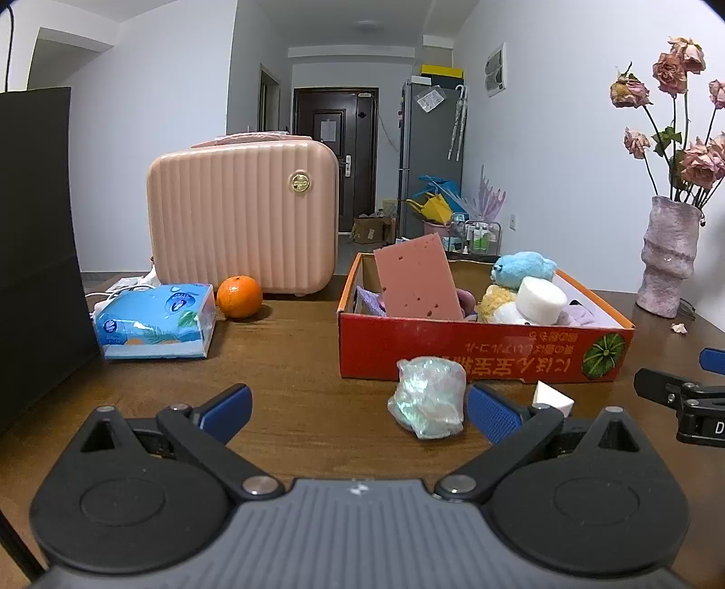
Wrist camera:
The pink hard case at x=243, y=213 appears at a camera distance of 18 inches.
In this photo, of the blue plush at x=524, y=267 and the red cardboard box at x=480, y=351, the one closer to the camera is the red cardboard box.
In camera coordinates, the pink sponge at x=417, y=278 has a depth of 13 inches.
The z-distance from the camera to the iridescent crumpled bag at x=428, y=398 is 9 inches.
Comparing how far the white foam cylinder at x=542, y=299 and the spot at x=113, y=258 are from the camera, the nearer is the white foam cylinder at x=542, y=299.
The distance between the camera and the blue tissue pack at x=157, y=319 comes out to 13 inches.
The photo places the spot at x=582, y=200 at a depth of 44 inches.
